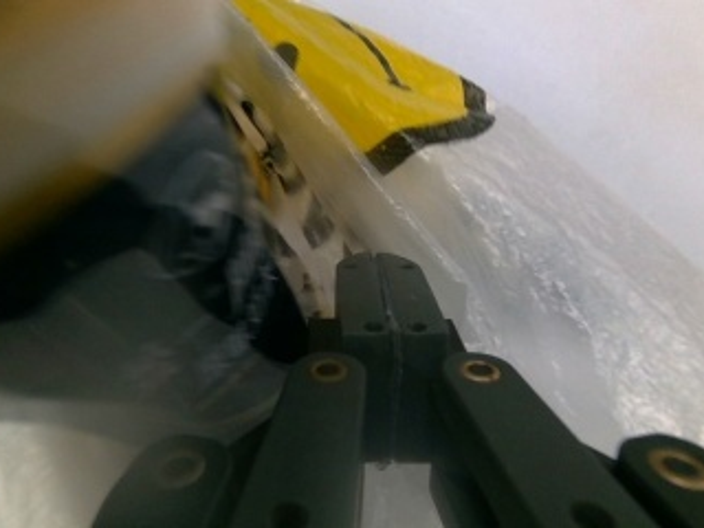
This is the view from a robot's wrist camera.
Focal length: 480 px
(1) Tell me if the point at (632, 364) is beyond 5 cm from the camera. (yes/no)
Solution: yes
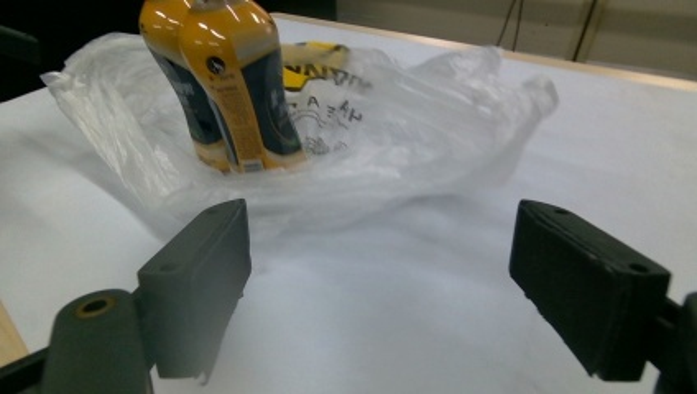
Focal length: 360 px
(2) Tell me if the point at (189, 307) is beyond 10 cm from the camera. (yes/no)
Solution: no
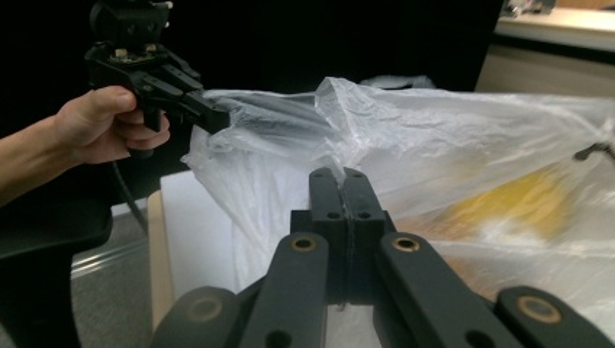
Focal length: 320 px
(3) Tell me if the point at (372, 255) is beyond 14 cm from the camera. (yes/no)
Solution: no
